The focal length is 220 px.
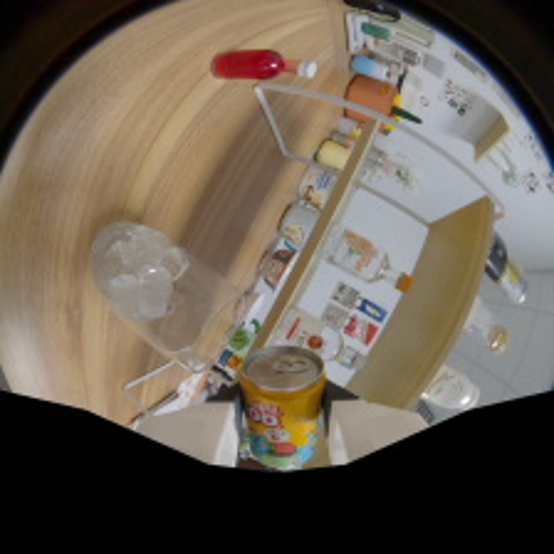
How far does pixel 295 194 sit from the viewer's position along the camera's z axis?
59.3 cm

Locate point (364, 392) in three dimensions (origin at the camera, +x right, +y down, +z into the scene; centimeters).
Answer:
(13.1, 16.9, 27.1)

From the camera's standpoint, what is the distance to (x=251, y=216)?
409mm

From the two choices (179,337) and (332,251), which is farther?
(332,251)

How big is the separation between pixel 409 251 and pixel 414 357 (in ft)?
6.457

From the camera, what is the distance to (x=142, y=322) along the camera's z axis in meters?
0.112

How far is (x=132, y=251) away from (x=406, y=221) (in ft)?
7.247

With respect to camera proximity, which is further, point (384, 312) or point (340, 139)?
point (384, 312)

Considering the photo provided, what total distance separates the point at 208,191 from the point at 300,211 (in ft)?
1.205

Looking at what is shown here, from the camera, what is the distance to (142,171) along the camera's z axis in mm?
145

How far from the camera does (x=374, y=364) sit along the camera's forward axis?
0.979ft

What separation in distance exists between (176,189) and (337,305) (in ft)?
6.246

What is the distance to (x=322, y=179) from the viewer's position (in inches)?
21.01

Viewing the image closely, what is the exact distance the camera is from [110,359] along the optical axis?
0.201 m

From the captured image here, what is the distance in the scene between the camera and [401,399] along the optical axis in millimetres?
175

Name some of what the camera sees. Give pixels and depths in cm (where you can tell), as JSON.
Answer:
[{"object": "red bottle", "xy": [251, 65]}, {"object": "wooden table", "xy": [137, 137], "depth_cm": 11.6}, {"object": "glass", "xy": [149, 288]}, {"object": "shelf", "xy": [325, 241], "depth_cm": 18.7}, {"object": "yellow can", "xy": [283, 401], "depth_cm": 9.6}]

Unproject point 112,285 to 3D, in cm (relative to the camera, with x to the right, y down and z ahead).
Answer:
(-10.8, 0.5, 11.1)

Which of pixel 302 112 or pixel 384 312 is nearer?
pixel 302 112
